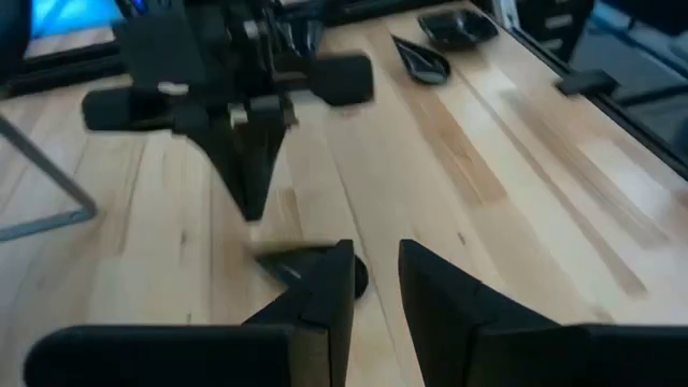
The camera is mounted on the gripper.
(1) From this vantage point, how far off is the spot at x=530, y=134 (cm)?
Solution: Approximately 33.8 cm.
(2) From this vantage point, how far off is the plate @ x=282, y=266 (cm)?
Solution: Approximately 27.4 cm.
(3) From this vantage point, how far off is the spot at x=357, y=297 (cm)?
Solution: Approximately 25.1 cm.
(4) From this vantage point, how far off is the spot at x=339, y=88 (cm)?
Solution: Approximately 20.3 cm.
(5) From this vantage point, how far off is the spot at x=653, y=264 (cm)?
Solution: Approximately 24.5 cm.
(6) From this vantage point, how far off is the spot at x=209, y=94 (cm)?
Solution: Approximately 21.7 cm.
